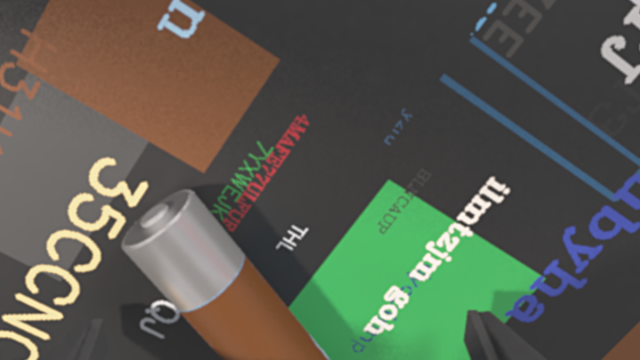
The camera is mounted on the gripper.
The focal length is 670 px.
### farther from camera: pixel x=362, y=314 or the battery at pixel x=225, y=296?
Pixel x=362, y=314.

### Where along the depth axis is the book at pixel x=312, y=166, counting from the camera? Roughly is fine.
Around 15 centimeters.

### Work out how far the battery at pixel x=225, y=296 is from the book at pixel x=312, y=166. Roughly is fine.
Around 3 centimeters.

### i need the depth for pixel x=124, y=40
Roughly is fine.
Around 13 centimeters.

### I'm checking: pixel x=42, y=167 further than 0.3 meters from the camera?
No.

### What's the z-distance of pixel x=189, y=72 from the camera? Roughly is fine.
Around 14 centimeters.

